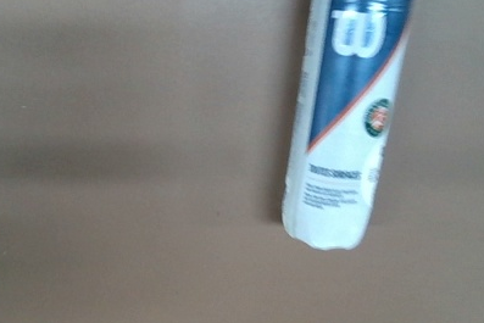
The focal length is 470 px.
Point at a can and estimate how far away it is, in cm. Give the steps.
Location: (349, 109)
Opposite edges: (296, 106), (387, 120)
Apparent span = √((387 − 296)² + (120 − 106)²) = 92 px
Actual span ≈ 7.1 cm
Distance = focal length × actual span / apparent span = 470 × 7.1 / 92 = 36.3 cm
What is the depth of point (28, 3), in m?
0.377
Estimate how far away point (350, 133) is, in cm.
36.0
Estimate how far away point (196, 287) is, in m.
0.479
